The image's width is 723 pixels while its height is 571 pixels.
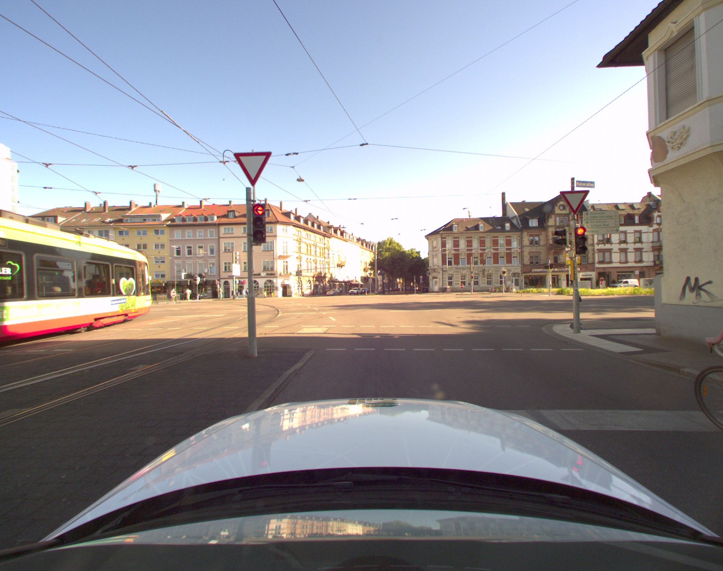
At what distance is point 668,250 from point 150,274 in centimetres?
2005

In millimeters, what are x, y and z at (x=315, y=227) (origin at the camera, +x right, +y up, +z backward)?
(-10984, 13861, -73092)

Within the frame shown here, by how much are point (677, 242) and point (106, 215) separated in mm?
82466

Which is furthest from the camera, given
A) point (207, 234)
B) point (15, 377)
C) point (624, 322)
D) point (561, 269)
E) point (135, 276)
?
point (207, 234)

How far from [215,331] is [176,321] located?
4.67 m

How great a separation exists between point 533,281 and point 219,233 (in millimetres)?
66914

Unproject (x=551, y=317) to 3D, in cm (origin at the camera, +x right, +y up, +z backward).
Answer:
(811, -136, -1268)

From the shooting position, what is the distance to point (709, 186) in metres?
6.21

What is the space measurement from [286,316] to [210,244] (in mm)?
51926

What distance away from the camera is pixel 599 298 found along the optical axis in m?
23.6

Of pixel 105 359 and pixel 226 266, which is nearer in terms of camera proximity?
pixel 105 359

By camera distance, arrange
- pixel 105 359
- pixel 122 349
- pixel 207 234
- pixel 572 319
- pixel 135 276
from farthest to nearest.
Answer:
1. pixel 207 234
2. pixel 135 276
3. pixel 572 319
4. pixel 122 349
5. pixel 105 359

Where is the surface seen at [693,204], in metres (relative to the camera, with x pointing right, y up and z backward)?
(7.51, 1.82, -6.60)

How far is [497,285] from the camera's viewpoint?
186 feet

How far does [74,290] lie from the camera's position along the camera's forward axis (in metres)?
11.1

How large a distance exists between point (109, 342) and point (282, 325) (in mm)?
4838

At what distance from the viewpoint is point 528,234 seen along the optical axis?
56.4 meters

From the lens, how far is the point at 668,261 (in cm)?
722

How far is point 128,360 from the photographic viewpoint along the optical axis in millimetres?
6203

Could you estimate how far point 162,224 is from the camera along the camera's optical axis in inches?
2307

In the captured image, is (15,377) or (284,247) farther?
(284,247)

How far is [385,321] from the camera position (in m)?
12.2

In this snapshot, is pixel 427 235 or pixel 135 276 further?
pixel 427 235
